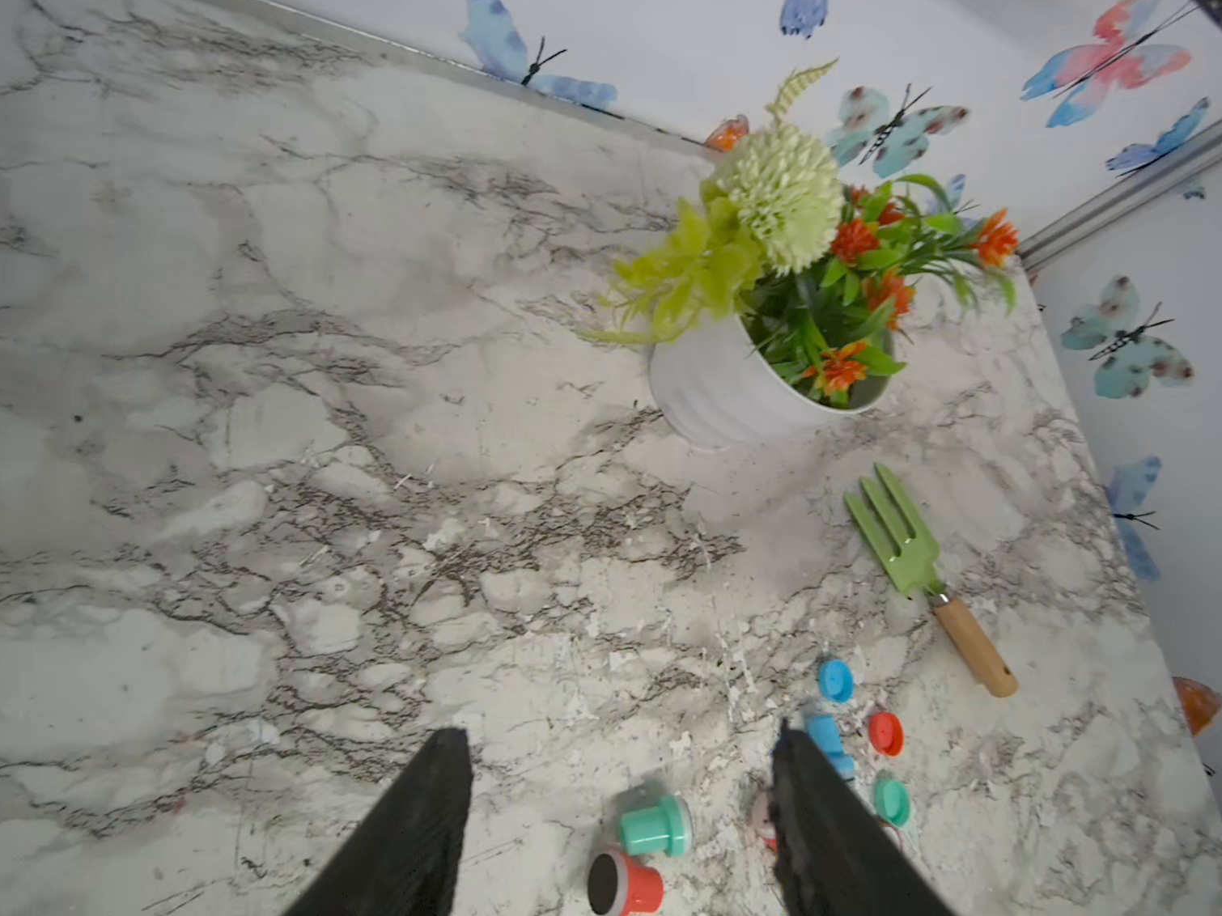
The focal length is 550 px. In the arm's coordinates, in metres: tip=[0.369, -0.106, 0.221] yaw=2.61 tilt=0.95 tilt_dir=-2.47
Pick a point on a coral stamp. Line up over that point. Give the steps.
Coral stamp: pixel (625, 883)
Spot straight below the gripper: (425, 706)
Offset right in the image ≈ 0.098 m
Offset up in the image ≈ -0.074 m
Image right, in the arm's axes = (cos(yaw), sin(yaw)) = (cos(2.61), sin(2.61)) = (-0.862, 0.507)
Image up, in the arm's axes = (-sin(yaw), cos(yaw)) = (-0.507, -0.862)
Move = offset right · image right + offset up · image up = 0.098 · (-0.862, 0.507) + (-0.074) · (-0.507, -0.862) = (-0.047, 0.113) m
Goal = tip + move = (0.369, -0.106) + (-0.047, 0.113) = (0.322, 0.007) m
Distance to move = √((-0.047)² + 0.113²) = 0.122 m
Lined up already (within 0.02 m)? 0.122 ≥ 0.02, so no
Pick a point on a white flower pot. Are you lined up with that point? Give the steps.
White flower pot: pixel (722, 392)
Spot straight below the gripper: (425, 706)
Offset right in the image ≈ 0.132 m
Offset up in the image ≈ 0.152 m
Image right, in the arm's axes = (cos(yaw), sin(yaw)) = (cos(2.61), sin(2.61)) = (-0.862, 0.507)
Image up, in the arm's axes = (-sin(yaw), cos(yaw)) = (-0.507, -0.862)
Move = offset right · image right + offset up · image up = 0.132 · (-0.862, 0.507) + 0.152 · (-0.507, -0.862) = (-0.191, -0.064) m
Goal = tip + move = (0.369, -0.106) + (-0.191, -0.064) = (0.178, -0.170) m
Distance to move = √((-0.191)² + (-0.064)²) = 0.201 m
Lined up (within 0.02 m)? 0.201 ≥ 0.02, so no
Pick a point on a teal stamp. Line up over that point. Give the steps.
Teal stamp: pixel (653, 824)
Spot straight below the gripper: (425, 706)
Offset right in the image ≈ 0.118 m
Offset up in the image ≈ -0.055 m
Image right, in the arm's axes = (cos(yaw), sin(yaw)) = (cos(2.61), sin(2.61)) = (-0.862, 0.507)
Image up, in the arm's axes = (-sin(yaw), cos(yaw)) = (-0.507, -0.862)
Move = offset right · image right + offset up · image up = 0.118 · (-0.862, 0.507) + (-0.055) · (-0.507, -0.862) = (-0.074, 0.107) m
Goal = tip + move = (0.369, -0.106) + (-0.074, 0.107) = (0.295, 0.001) m
Distance to move = √((-0.074)² + 0.107²) = 0.130 m
Lined up already (within 0.02 m)? 0.130 ≥ 0.02, so no
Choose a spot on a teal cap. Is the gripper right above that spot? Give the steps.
Teal cap: pixel (891, 799)
Spot straight below the gripper: (425, 706)
Offset right in the image ≈ 0.315 m
Offset up in the image ≈ -0.062 m
Image right, in the arm's axes = (cos(yaw), sin(yaw)) = (cos(2.61), sin(2.61)) = (-0.862, 0.507)
Image up, in the arm's axes = (-sin(yaw), cos(yaw)) = (-0.507, -0.862)
Move = offset right · image right + offset up · image up = 0.315 · (-0.862, 0.507) + (-0.062) · (-0.507, -0.862) = (-0.240, 0.213) m
Goal = tip + move = (0.369, -0.106) + (-0.240, 0.213) = (0.129, 0.107) m
Distance to move = √((-0.240)² + 0.213²) = 0.321 m
Lined up (within 0.02 m)? 0.321 ≥ 0.02, so no
